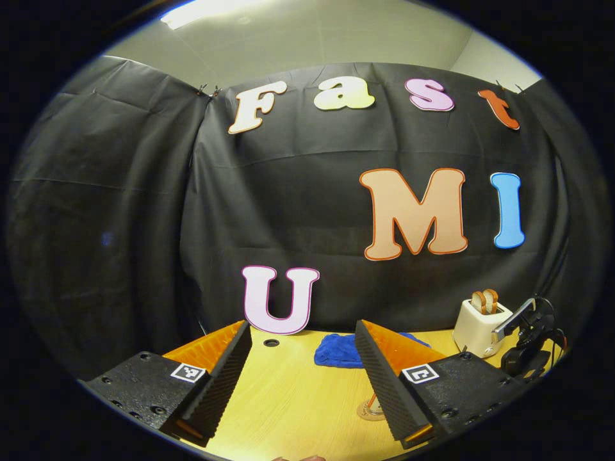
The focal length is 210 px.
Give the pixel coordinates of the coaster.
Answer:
(368, 414)

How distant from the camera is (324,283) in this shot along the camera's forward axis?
648mm

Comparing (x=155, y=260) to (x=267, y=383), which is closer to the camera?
(x=267, y=383)

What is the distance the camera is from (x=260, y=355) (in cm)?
48.4

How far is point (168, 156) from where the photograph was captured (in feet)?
2.165

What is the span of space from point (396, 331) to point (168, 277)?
0.870m

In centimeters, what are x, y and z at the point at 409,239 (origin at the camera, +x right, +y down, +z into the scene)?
(29.5, 2.8, 54.4)

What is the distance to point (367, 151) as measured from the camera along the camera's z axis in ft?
2.001

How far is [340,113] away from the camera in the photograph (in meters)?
0.640

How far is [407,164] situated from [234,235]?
0.662m

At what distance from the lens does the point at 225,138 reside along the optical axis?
77.0 cm

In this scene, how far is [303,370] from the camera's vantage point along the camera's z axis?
1.375 feet

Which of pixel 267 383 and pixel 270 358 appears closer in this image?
pixel 267 383

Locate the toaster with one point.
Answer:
(480,319)

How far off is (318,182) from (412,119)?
0.457 metres

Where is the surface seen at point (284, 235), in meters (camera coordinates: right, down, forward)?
(-0.078, 0.018, 0.683)

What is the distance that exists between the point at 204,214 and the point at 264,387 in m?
0.699

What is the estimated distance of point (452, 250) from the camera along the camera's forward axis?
0.513m

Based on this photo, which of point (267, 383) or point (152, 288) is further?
point (152, 288)
